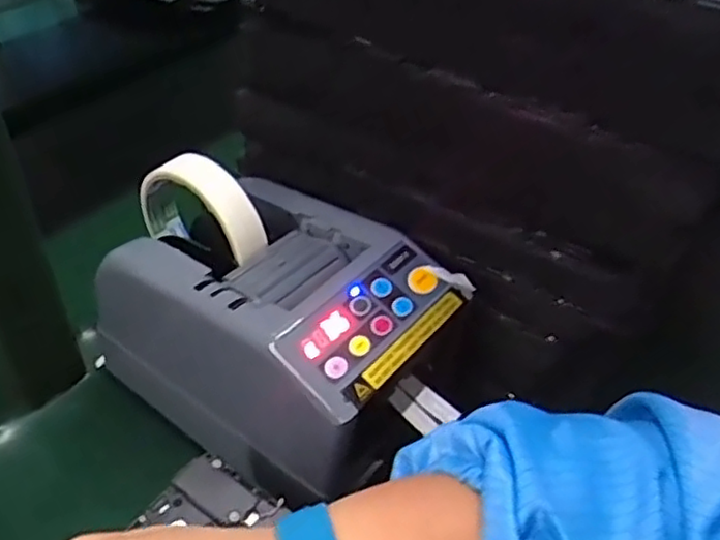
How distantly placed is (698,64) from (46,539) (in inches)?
14.78

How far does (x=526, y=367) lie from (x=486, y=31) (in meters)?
0.191

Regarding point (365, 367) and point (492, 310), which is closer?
point (365, 367)

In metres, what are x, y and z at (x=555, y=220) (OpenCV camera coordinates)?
(0.092, -0.023, 0.339)

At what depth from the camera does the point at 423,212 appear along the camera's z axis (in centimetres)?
38.0

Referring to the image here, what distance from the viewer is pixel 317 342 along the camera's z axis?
0.320 m

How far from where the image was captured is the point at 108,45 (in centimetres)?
111.5

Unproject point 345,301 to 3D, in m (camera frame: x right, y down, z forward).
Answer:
(-0.007, 0.015, 0.336)

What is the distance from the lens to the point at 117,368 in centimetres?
45.4

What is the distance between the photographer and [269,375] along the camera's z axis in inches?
12.80

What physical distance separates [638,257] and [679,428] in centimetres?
8.3

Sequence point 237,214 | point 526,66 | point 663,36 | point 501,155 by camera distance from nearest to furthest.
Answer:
point 663,36, point 526,66, point 501,155, point 237,214

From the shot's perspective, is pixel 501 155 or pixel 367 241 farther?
pixel 367 241

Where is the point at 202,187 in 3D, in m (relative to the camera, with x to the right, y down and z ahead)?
(-0.083, -0.043, 0.366)

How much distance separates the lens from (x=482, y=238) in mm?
370

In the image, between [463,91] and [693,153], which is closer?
[693,153]

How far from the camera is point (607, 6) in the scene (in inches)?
10.39

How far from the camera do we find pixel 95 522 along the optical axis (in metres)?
0.381

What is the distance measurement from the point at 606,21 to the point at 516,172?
8.4cm

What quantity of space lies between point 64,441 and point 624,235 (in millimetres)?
336

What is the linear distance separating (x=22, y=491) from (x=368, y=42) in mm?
308

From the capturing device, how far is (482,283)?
0.387 meters

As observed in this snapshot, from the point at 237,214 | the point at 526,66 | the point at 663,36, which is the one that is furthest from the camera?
the point at 237,214
